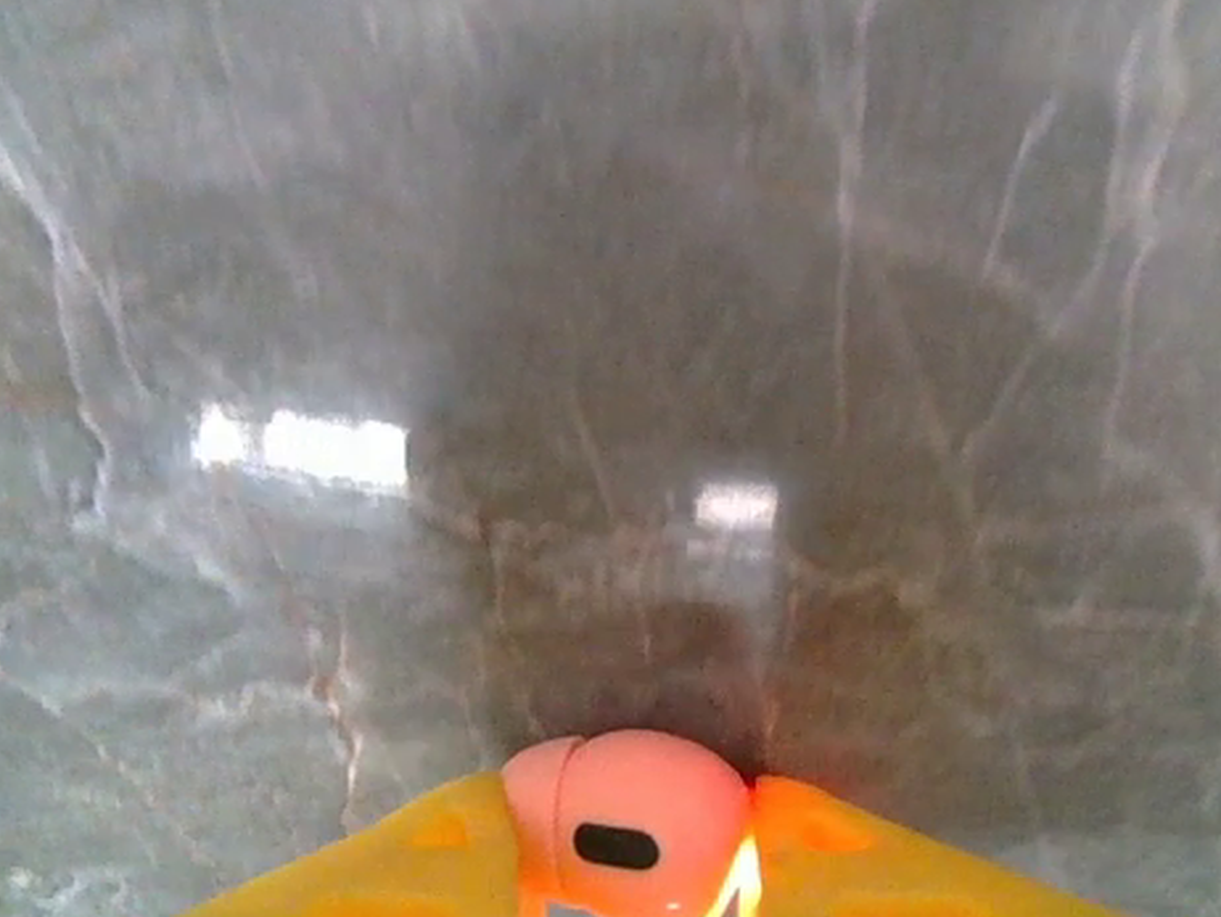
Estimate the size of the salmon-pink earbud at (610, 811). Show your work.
Actual size ~ 2.0 cm
Edges: (534, 747), (725, 906)
Size in the image = sqrt((725 - 534)**2 + (906 - 747)**2) = 249 px
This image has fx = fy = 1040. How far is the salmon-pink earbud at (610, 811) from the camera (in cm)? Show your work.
Distance = focal length * actual size / size in the image = 1040 * 2.0 / 249 = 8.4 cm
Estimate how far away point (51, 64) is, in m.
0.063
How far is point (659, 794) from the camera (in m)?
0.080
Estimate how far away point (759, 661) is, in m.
0.083
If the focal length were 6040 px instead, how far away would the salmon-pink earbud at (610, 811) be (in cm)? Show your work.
Distance = focal length * actual size / size in the image = 6040 * 2.0 / 249 = 48.5 cm
